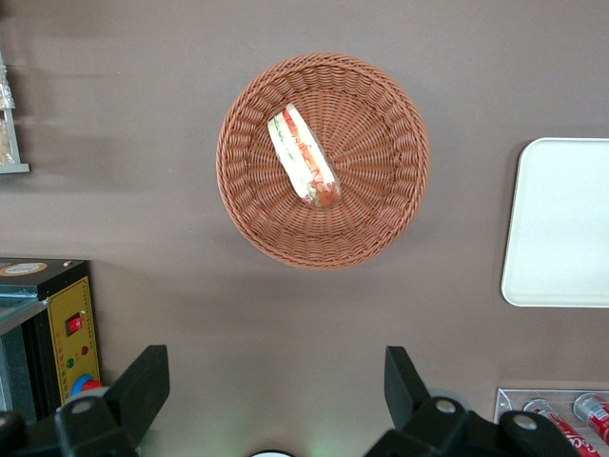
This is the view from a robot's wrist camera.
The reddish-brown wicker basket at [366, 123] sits 53.2 centimetres from the camera.
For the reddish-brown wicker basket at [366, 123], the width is 28.8 centimetres.
